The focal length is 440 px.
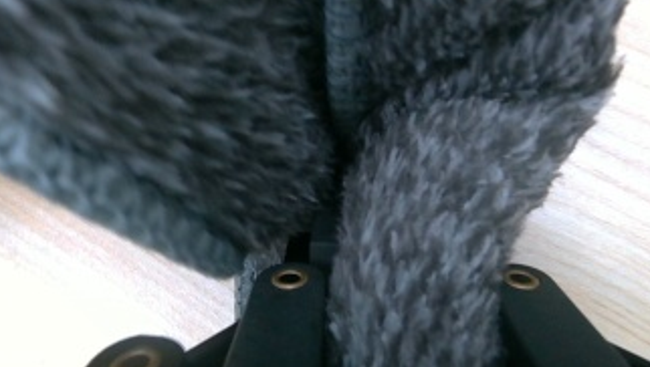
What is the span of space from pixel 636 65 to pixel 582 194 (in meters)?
0.043

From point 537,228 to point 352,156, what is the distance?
0.211ft

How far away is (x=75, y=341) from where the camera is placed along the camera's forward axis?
119mm

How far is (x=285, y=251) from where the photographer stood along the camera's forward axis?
9.0 cm

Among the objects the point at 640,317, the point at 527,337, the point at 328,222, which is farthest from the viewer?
the point at 640,317

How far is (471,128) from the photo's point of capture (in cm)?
7.1

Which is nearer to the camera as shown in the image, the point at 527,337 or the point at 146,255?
the point at 527,337

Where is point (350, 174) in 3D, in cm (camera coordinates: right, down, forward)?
(0.5, -0.2, 7.9)

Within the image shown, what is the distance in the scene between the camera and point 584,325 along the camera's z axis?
0.063 meters

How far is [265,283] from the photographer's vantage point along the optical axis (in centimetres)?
7.6

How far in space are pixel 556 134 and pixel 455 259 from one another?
0.026 metres

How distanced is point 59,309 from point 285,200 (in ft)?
0.268

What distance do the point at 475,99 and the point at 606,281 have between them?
0.242ft

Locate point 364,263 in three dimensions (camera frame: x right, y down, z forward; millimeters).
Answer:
(6, 13, 69)

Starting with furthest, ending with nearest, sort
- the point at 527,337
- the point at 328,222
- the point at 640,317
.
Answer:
the point at 640,317 > the point at 328,222 > the point at 527,337

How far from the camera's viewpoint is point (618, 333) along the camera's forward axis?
0.109 metres

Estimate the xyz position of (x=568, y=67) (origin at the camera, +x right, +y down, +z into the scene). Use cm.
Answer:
(3.8, -1.8, 6.6)

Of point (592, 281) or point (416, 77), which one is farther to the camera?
point (592, 281)

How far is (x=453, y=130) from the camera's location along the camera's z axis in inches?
2.82

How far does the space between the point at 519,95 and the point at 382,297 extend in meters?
0.040

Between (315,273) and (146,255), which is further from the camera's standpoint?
(146,255)

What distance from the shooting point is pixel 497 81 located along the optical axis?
0.071 meters

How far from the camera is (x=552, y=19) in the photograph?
6.4cm
